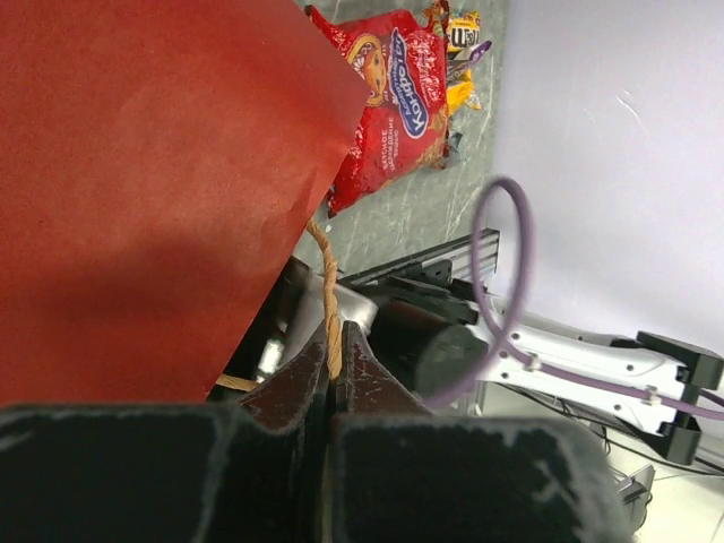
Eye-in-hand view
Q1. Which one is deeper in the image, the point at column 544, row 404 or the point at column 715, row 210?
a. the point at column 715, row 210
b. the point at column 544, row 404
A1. b. the point at column 544, row 404

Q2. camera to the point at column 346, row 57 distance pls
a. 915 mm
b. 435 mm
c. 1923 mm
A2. b. 435 mm

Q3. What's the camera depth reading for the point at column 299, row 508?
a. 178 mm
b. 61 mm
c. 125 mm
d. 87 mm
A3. b. 61 mm

